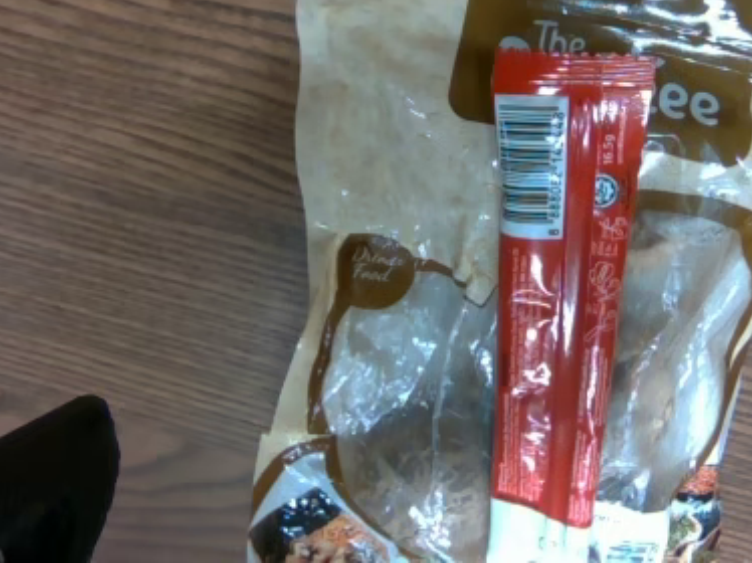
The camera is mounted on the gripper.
the thin red plastic stick packet at pixel column 574, row 99 sideways distance from gripper:
Right by 2.7cm
Image-frame vertical shift to point the fingers at the thin red plastic stick packet at pixel column 574, row 99:
Up
tool tip to the thin red plastic stick packet at pixel column 574, row 99 along axis:
6.4cm
